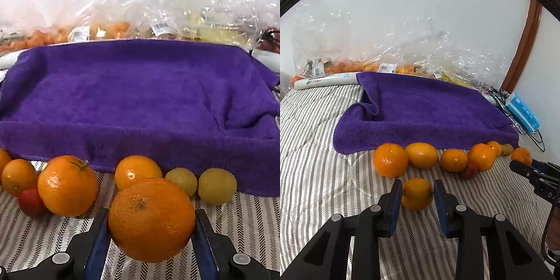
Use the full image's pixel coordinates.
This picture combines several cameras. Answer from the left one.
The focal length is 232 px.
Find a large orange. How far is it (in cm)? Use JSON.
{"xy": [152, 219], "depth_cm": 9.5}
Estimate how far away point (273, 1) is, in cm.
29.1
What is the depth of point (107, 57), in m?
0.323
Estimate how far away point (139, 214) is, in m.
0.097
